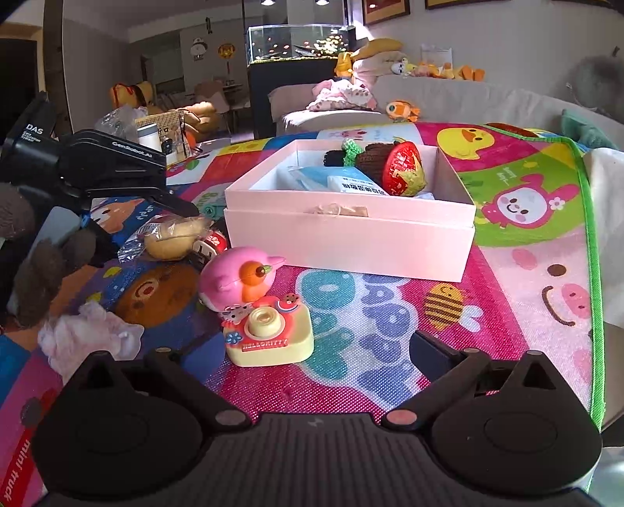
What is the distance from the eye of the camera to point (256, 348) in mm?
157

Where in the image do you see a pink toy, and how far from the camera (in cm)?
(238, 277), 16.2 cm

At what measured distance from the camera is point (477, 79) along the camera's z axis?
3.470 feet

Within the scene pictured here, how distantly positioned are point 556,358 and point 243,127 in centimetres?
416.5

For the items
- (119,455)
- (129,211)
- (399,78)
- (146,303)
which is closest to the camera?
(119,455)

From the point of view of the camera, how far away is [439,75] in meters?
1.253

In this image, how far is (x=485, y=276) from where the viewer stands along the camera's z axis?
223 mm

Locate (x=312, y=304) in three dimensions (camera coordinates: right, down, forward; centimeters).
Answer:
(-0.3, 3.0, 21.0)

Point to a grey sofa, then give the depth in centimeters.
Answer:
(449,101), 113.0 centimeters

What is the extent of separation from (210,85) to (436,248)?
4.040 metres

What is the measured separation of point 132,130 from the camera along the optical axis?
0.860 m

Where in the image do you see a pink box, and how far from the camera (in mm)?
(351, 230), 214 mm

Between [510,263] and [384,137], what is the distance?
1.170ft

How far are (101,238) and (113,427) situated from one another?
22.4 centimetres

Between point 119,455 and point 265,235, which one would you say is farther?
point 265,235

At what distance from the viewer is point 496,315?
7.30 inches

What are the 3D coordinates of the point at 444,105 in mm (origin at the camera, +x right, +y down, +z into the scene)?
(625, -770, 1168)

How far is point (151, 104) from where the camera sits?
213.3 cm

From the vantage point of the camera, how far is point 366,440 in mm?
49

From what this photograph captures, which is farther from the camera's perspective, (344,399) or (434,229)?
(434,229)

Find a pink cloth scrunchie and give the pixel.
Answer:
(90, 339)
